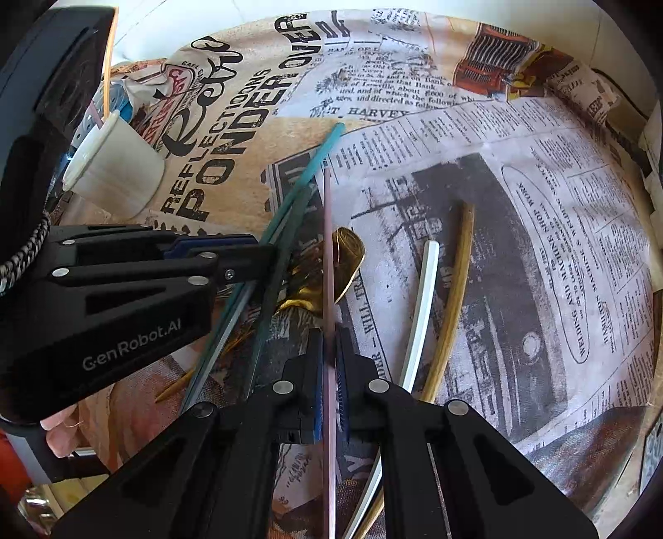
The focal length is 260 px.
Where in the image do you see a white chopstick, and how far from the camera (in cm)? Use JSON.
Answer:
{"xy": [423, 303], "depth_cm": 11.6}

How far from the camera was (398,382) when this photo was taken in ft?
0.37

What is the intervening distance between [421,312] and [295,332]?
6.5cm

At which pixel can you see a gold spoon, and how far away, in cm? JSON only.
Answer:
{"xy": [348, 257], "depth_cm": 12.6}

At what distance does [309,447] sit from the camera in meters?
0.11

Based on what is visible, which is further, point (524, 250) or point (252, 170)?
point (252, 170)

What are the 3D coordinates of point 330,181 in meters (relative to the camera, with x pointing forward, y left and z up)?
(0.154, -0.003, 0.058)

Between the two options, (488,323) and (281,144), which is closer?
(488,323)

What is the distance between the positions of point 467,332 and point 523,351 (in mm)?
36

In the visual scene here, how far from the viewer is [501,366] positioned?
0.329 feet

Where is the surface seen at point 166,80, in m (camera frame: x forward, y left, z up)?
(0.290, 0.281, 0.344)

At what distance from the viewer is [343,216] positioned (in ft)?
0.47

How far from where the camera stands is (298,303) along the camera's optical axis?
0.444ft

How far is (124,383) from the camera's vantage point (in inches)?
6.11

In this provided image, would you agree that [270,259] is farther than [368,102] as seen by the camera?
No

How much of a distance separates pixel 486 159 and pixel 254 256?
0.515ft

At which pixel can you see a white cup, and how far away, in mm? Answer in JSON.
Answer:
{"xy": [120, 174], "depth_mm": 165}

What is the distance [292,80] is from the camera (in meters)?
0.21

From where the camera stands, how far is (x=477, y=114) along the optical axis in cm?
14.3

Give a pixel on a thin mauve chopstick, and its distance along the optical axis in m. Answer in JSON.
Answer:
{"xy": [327, 249], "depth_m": 0.128}
